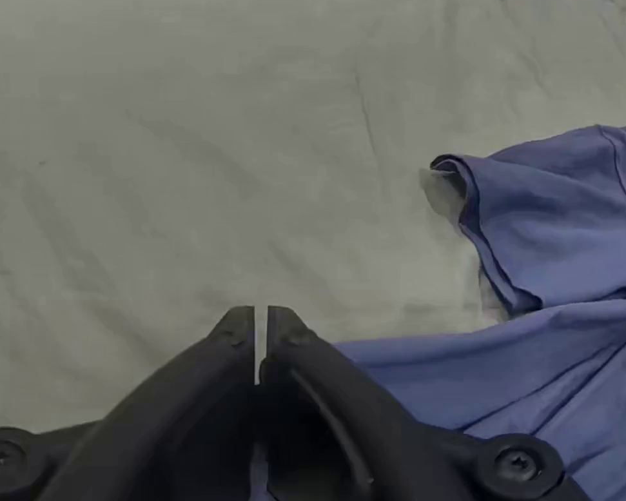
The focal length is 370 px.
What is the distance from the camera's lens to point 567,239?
8.45 inches

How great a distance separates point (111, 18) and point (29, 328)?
0.889ft

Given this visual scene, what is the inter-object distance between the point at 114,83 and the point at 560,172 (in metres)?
0.337

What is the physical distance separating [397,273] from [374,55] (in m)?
0.184

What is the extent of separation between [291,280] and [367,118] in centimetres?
12.7

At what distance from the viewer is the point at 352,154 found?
22.4 centimetres

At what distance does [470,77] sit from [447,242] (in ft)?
0.551

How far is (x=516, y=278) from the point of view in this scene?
0.201 m

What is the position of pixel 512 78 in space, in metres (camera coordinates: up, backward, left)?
(0.148, -0.291, -0.195)

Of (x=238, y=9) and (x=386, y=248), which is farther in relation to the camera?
(x=238, y=9)

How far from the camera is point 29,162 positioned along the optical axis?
182 millimetres

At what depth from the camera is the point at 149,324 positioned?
16.5cm

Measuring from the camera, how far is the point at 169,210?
7.46 inches

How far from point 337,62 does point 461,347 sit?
0.716 ft

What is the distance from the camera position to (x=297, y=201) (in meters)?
0.205

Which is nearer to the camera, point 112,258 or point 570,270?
point 112,258

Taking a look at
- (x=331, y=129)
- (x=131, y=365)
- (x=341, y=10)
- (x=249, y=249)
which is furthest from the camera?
(x=341, y=10)

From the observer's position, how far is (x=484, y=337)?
0.163 m

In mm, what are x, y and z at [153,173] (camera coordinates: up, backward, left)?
(42, -196, 92)

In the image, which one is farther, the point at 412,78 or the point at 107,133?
the point at 412,78

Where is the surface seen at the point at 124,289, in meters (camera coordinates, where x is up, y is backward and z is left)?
(-0.023, -0.169, 0.093)

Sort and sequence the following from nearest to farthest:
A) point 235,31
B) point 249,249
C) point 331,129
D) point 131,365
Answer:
1. point 131,365
2. point 249,249
3. point 331,129
4. point 235,31

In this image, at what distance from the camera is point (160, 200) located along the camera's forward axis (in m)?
0.190
